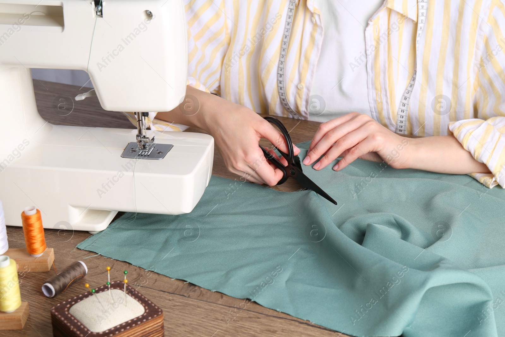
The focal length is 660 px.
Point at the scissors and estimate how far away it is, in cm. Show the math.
Pixel: (292, 164)
Edge pixels: (264, 117), (335, 203)
Apparent size = sqrt((335 - 264)^2 + (203 - 117)^2) = 112 px
Physical size ≈ 15.6 cm
Distance from the camera = focal length * physical size / apparent size = 660 * 15.6 / 112 = 91.9 cm
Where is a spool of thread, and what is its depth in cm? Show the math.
Pixel: (33, 231)
Edge pixels: (29, 206), (37, 256)
Apparent size = sqrt((37 - 29)^2 + (256 - 206)^2) = 51 px
Physical size ≈ 6.0 cm
Distance from the camera = focal length * physical size / apparent size = 660 * 6.0 / 51 = 77.6 cm
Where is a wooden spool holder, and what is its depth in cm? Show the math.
Pixel: (31, 261)
Edge pixels: (3, 254), (52, 262)
Apparent size = sqrt((52 - 3)^2 + (262 - 254)^2) = 50 px
Physical size ≈ 5.8 cm
Distance from the camera = focal length * physical size / apparent size = 660 * 5.8 / 50 = 76.6 cm
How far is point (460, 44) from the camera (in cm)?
106.5
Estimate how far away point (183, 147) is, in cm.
88.6
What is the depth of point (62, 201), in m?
0.84
